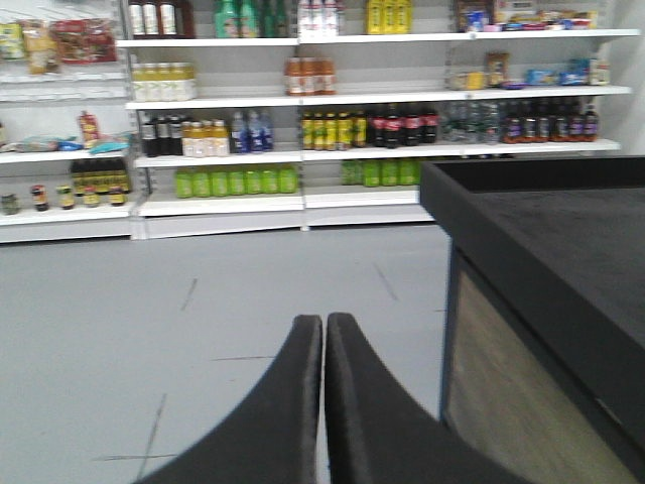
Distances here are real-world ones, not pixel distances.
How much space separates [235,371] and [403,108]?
73.34 inches

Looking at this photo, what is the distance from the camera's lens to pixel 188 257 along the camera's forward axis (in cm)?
246.5

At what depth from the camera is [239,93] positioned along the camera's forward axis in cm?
283.7

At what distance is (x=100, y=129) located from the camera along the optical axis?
2.847 metres

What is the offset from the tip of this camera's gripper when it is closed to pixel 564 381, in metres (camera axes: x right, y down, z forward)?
(0.352, 0.193, 0.604)

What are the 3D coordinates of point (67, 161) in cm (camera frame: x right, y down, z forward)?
(-143.1, -37.2, 283.2)

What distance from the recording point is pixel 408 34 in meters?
2.548

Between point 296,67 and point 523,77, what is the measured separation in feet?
4.484

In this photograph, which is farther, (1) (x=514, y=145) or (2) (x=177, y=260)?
(1) (x=514, y=145)

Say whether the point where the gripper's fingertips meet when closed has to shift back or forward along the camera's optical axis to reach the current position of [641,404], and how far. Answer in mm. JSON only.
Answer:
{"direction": "forward", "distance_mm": 363}

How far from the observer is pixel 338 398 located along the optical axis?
91mm

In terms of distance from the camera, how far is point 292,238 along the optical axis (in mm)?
2672

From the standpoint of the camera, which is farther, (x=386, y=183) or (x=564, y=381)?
(x=386, y=183)

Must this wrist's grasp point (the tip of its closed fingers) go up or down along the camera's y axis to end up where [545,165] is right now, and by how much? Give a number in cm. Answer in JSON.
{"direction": "up", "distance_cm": 17.1}

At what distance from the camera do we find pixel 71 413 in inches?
57.25

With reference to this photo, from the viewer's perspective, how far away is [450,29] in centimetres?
282.0

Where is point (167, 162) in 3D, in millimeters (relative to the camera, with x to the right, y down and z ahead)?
(-806, -341, 2631)

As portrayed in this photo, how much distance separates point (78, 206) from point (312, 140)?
52.54 inches

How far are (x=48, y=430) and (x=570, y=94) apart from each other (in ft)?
9.155

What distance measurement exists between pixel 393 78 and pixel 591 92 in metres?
1.062

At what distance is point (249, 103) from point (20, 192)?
1433mm

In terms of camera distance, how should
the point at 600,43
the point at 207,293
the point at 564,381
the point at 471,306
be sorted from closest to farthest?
the point at 564,381
the point at 471,306
the point at 207,293
the point at 600,43

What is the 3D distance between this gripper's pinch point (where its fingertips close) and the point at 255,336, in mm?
1739

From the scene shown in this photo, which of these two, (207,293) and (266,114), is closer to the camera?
(207,293)

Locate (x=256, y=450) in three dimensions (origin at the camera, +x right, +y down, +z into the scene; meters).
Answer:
(-0.008, 0.029, 0.065)

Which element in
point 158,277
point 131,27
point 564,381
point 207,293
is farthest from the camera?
point 131,27

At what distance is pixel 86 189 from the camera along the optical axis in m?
2.743
